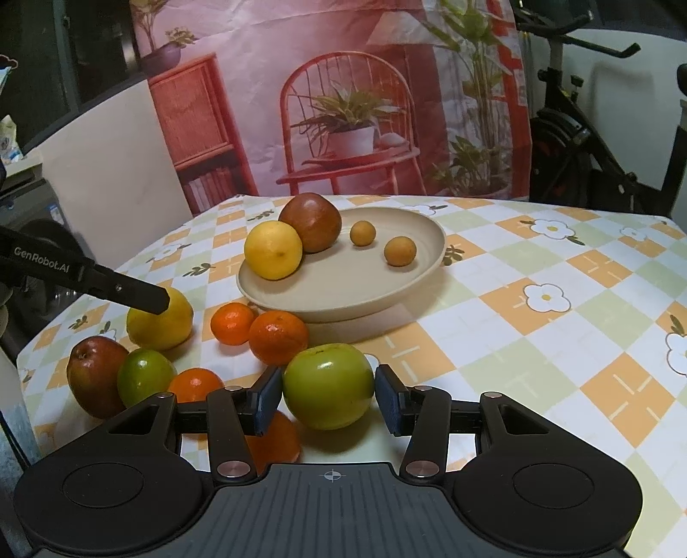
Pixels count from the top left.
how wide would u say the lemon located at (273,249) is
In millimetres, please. 55
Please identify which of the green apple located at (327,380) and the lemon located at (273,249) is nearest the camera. green apple
